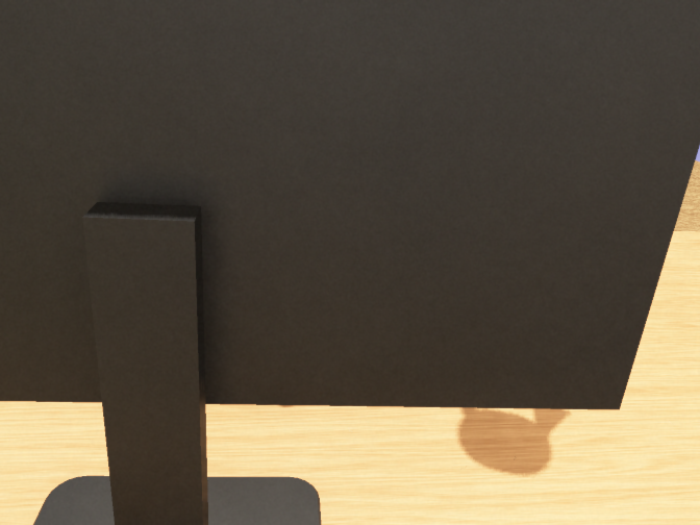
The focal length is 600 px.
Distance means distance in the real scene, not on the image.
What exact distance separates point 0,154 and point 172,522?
242mm

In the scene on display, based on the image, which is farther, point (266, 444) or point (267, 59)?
point (266, 444)

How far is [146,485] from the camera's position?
0.365 meters

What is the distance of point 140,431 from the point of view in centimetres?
34.9

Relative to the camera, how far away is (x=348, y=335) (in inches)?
14.42

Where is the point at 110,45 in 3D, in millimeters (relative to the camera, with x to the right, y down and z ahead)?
(-117, -106, 290)

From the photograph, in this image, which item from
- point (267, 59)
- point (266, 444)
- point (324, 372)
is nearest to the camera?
point (267, 59)

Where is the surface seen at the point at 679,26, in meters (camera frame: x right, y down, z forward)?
(0.167, -0.120, 0.312)

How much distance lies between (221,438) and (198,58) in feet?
1.266

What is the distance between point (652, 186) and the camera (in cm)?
34.6

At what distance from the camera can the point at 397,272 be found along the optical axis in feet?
1.156

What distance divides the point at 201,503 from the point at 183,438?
0.170 feet

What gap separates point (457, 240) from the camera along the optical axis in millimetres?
348

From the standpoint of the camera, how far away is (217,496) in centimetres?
48.9

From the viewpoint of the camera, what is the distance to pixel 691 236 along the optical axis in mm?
1241

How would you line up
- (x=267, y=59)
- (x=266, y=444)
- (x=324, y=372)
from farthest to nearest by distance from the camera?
(x=266, y=444), (x=324, y=372), (x=267, y=59)

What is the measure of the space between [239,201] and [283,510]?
27.9 centimetres

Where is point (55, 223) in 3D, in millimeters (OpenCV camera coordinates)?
(-160, -21, 322)

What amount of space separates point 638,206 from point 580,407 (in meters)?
0.139

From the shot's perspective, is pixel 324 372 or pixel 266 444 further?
pixel 266 444

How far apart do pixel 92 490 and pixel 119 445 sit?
17.0cm

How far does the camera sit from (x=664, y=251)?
36.3 centimetres

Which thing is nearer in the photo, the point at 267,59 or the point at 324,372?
the point at 267,59
